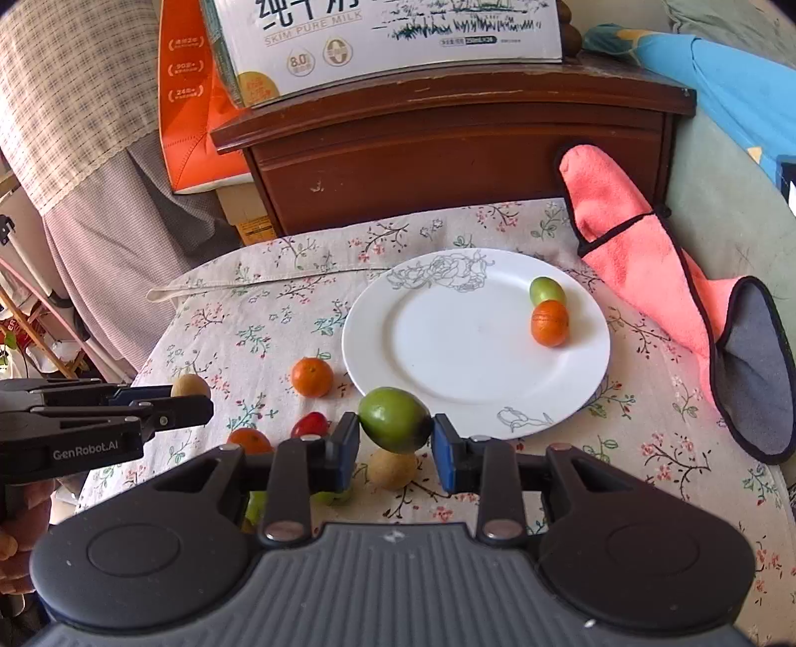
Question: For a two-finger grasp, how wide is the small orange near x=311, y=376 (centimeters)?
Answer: roughly 3.2 cm

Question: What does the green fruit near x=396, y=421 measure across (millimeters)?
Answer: roughly 30 mm

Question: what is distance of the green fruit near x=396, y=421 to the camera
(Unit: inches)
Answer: roughly 5.4 in

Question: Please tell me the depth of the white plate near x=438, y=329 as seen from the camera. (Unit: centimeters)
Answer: roughly 29.1 cm

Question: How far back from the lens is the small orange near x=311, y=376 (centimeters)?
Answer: roughly 25.6 cm

